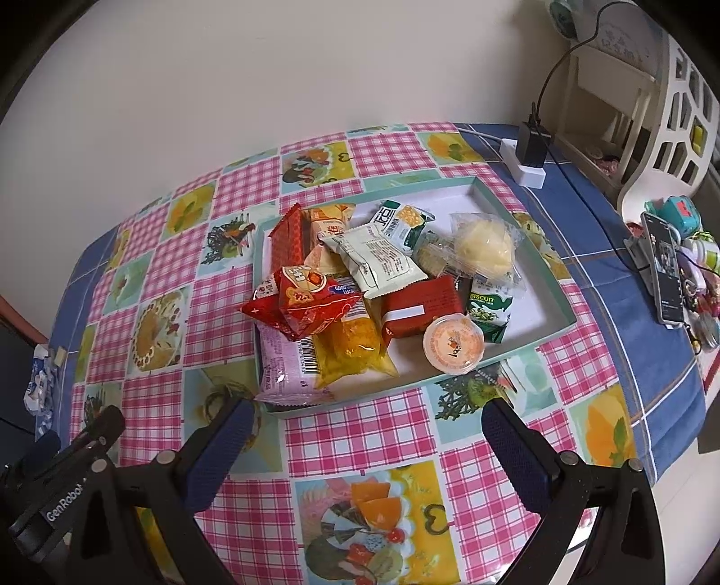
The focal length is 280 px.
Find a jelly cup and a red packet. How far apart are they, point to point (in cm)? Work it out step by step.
Jelly cup: at (453, 344), depth ≈ 20.3 cm
Red packet: at (302, 302), depth ≈ 18.1 cm
Gap in the image plane ≈ 11.4 cm
Depth gap = 20.3 − 18.1 = 2.2 cm
Distance = √(gap in the image plane² + depth gap²) = √(11.4² + 2.2²) = 11.6 cm
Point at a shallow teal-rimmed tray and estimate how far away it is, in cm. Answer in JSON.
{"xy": [557, 288], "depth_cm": 22.8}
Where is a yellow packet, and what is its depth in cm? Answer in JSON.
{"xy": [351, 347], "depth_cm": 21.5}
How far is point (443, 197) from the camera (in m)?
0.337
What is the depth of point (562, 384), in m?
0.205
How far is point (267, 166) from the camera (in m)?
0.420
